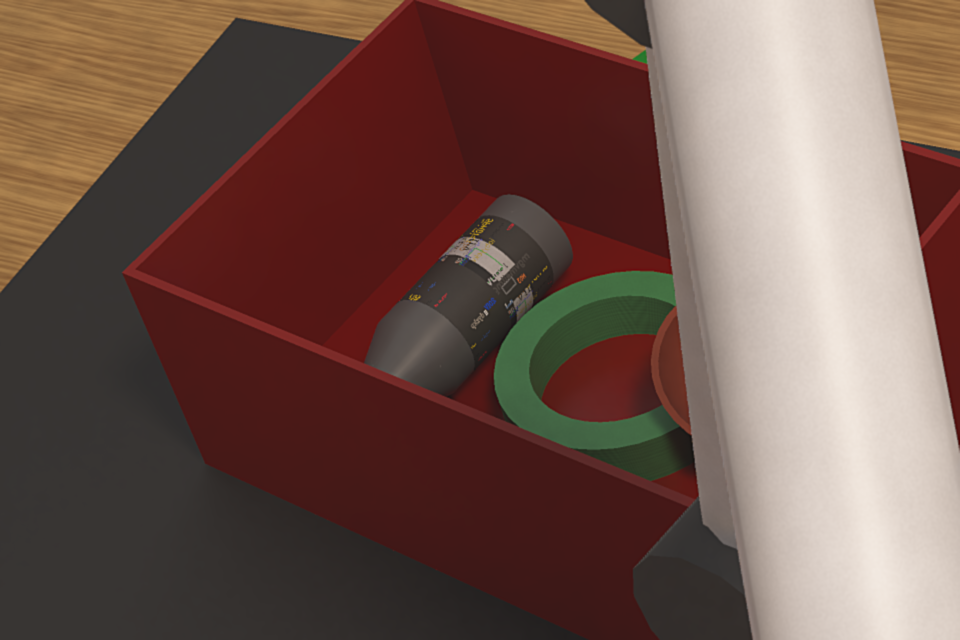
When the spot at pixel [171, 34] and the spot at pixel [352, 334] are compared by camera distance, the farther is the spot at pixel [171, 34].
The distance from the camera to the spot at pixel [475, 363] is 4.0ft.
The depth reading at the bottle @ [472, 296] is 4.0ft.
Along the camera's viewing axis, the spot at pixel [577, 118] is 4.0ft out.
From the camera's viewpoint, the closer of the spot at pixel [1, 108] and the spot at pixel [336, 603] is the spot at pixel [336, 603].
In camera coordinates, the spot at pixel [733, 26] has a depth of 2.0ft.
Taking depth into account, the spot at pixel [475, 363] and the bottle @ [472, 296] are 0.1ft apart.
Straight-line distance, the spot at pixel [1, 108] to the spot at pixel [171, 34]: 0.6ft.
